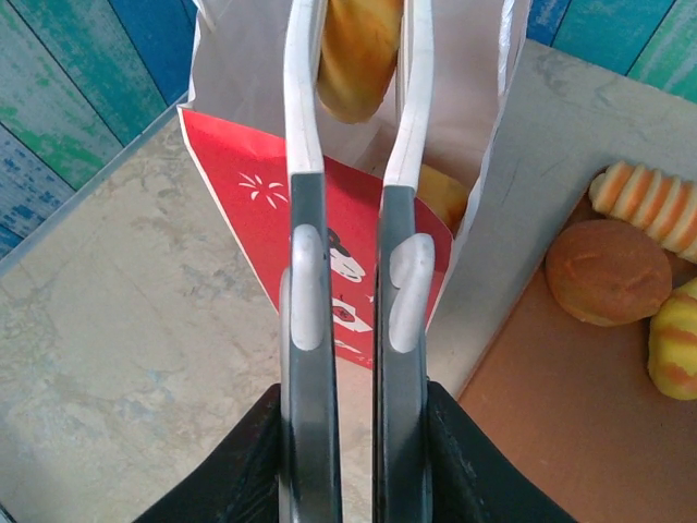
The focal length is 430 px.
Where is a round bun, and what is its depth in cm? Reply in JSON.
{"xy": [608, 272], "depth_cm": 33.7}
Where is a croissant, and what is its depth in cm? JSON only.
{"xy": [657, 202], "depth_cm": 36.9}
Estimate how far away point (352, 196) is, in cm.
14.2
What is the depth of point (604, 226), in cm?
36.1
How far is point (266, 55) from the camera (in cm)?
21.3
